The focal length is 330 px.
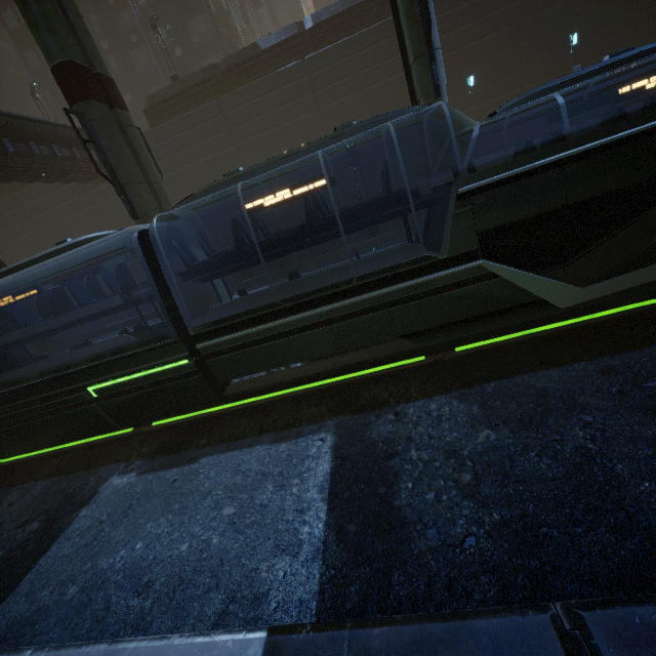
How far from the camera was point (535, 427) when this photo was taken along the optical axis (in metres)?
6.12

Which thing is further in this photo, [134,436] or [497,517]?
[134,436]

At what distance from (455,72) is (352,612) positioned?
2571cm

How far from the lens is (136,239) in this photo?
761 cm

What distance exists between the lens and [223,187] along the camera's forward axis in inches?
299

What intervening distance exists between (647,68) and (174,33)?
34392 millimetres

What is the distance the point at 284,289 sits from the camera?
756 cm

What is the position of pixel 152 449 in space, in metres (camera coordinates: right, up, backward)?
(-5.38, -3.72, -10.05)

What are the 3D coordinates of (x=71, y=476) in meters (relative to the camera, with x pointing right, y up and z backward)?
(-8.00, -4.61, -10.22)

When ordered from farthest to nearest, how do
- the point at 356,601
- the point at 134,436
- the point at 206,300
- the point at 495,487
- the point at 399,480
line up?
1. the point at 134,436
2. the point at 206,300
3. the point at 399,480
4. the point at 495,487
5. the point at 356,601

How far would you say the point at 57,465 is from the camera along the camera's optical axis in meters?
11.1

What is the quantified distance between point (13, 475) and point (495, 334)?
53.8ft

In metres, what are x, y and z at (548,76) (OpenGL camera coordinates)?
(13.22, 15.06, -19.62)

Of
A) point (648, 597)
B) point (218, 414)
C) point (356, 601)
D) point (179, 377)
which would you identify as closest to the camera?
point (648, 597)

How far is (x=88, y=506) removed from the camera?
850 cm

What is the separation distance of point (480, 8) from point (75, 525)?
2899 cm

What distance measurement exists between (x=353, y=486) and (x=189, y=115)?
25.1 metres

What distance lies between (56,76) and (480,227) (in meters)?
13.3

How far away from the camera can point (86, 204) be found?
24.8m

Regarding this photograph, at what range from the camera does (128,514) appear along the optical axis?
7.73 m

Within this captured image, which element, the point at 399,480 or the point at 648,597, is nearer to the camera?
the point at 648,597

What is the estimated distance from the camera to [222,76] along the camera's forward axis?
21109 mm

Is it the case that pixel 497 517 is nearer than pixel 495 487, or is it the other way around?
pixel 497 517
